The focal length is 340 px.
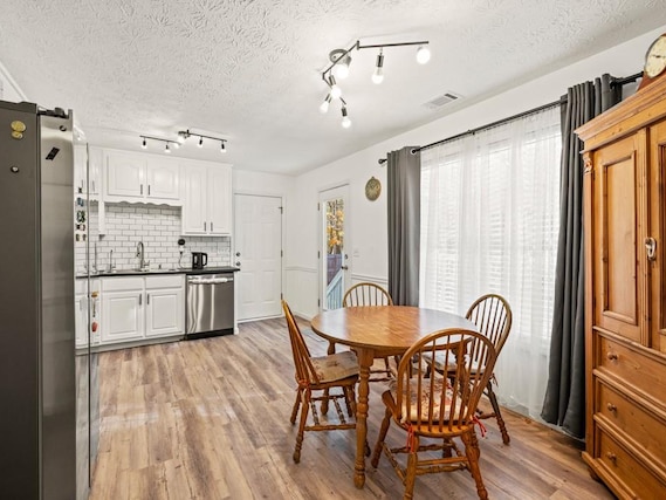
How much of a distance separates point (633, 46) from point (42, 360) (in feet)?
11.1

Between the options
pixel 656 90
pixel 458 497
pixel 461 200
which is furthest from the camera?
pixel 461 200

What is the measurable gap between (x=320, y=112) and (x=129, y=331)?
138 inches

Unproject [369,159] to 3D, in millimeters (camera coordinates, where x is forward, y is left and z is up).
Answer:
(4343, -464, 1150)

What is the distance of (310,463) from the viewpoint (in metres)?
2.02

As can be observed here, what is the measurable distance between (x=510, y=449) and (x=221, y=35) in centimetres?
308

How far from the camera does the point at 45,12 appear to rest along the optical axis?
5.92 ft

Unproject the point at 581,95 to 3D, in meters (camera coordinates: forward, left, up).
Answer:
(2.15, -1.57, 0.98)

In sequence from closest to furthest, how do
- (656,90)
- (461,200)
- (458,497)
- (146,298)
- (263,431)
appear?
1. (656,90)
2. (458,497)
3. (263,431)
4. (461,200)
5. (146,298)

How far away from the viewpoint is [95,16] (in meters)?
1.84

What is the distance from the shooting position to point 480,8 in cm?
175

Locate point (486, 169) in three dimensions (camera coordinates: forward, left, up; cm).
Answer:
(281, -127, 67)

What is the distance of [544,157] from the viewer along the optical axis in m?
2.43

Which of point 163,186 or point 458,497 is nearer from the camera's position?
point 458,497

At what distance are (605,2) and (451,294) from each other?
2227mm

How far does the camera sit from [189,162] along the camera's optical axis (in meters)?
4.87

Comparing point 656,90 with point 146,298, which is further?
point 146,298

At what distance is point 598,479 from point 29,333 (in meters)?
2.76

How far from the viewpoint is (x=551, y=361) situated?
2284mm

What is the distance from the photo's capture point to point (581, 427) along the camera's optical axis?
6.90ft

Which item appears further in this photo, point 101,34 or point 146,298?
point 146,298

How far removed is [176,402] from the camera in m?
2.80

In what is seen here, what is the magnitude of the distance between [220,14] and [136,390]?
300cm
